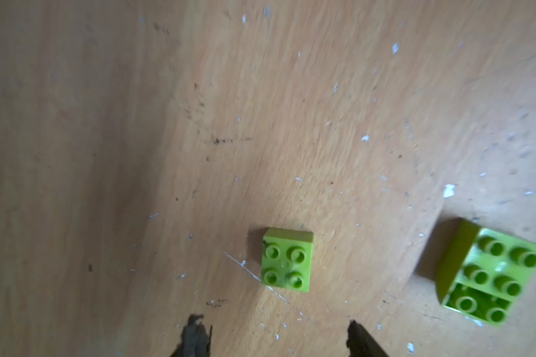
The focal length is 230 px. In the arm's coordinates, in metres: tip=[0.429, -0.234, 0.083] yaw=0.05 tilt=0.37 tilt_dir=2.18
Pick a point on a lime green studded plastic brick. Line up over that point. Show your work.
Lime green studded plastic brick: at (488, 264)
Spot straight below the gripper: (290, 276)
Error right in the image: about 0.109 m
Error up in the image: about 0.015 m
Image right, in the arm's axes = (cos(yaw), sin(yaw)) = (cos(0.05), sin(0.05)) = (0.999, 0.050)
Image up, in the arm's axes = (-sin(yaw), cos(yaw)) = (-0.050, 0.999)
Move = error right * image right + error up * image up = 0.109 * (0.999, 0.050) + 0.015 * (-0.050, 0.999) = (0.108, 0.020) m
Target = tip + move = (0.429, -0.234) + (0.108, 0.020) = (0.537, -0.214) m
Distance to move = sqrt(0.108^2 + 0.020^2) = 0.110 m
Lined up to begin with (within 0.02 m)? 0.110 >= 0.02, so no
